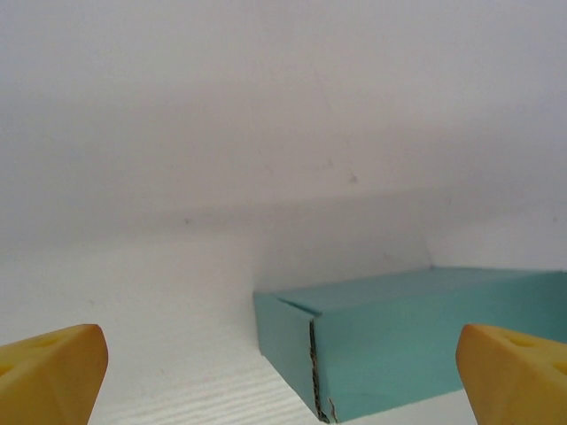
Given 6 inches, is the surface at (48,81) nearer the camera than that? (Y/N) N
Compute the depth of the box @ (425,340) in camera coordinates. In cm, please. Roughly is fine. around 15 centimetres
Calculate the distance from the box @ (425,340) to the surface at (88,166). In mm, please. around 211 millimetres
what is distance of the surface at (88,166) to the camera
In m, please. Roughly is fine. around 0.21 metres
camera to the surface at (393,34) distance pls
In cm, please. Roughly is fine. around 29 centimetres
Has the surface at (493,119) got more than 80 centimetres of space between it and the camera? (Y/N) N
